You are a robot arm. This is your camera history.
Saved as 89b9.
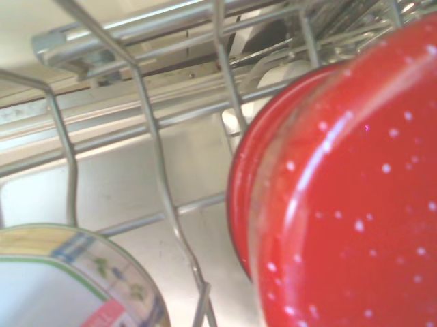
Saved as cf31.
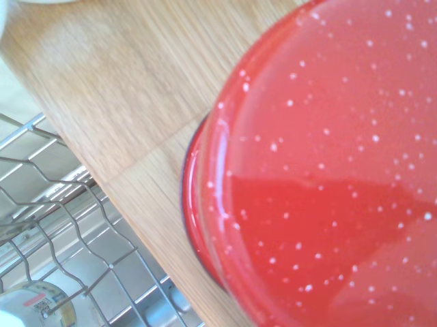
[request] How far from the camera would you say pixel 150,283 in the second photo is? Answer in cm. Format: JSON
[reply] {"estimate_cm": 43.1}
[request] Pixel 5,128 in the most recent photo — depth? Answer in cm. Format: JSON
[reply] {"estimate_cm": 42.0}
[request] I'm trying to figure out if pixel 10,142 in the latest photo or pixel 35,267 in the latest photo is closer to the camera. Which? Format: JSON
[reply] {"estimate": "pixel 10,142 in the latest photo"}
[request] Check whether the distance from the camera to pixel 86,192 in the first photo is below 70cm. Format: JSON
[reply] {"estimate": true}
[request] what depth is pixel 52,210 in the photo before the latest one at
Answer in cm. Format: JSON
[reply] {"estimate_cm": 44.0}
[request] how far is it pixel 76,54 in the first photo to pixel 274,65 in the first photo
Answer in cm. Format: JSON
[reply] {"estimate_cm": 33.4}
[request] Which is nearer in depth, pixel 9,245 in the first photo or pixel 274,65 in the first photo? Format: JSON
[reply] {"estimate": "pixel 9,245 in the first photo"}
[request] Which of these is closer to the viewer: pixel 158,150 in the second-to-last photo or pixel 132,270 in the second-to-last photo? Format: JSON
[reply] {"estimate": "pixel 132,270 in the second-to-last photo"}
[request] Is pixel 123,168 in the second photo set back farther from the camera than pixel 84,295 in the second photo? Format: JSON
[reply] {"estimate": false}
